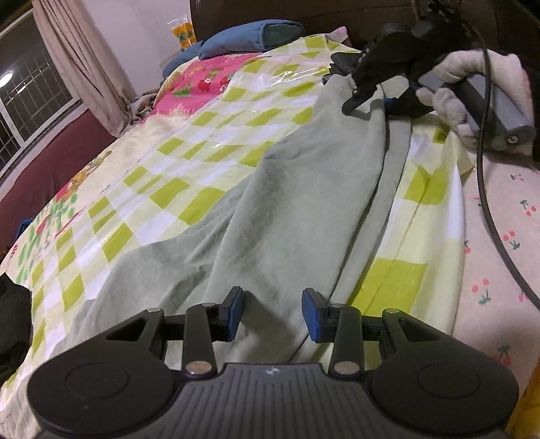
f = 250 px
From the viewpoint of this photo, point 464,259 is 4.3 inches away.
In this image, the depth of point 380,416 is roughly 1.6 inches.
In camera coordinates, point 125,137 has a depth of 34.7 inches.
